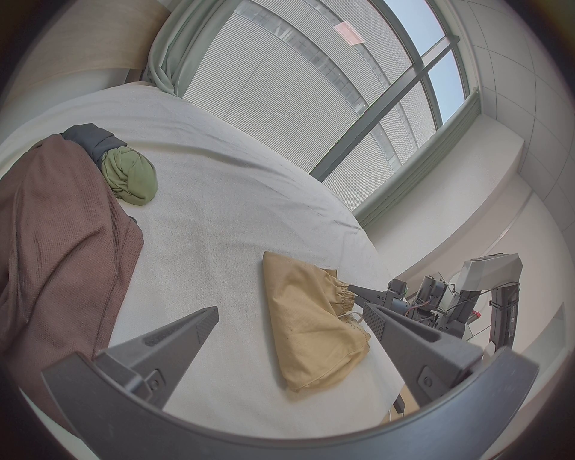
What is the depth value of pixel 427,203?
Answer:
1.452 metres
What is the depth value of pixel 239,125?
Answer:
0.990 metres
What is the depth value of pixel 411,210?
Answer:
1.587 metres
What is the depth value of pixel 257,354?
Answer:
0.182 metres
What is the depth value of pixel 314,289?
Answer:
0.295 metres
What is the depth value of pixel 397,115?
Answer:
1.079 metres
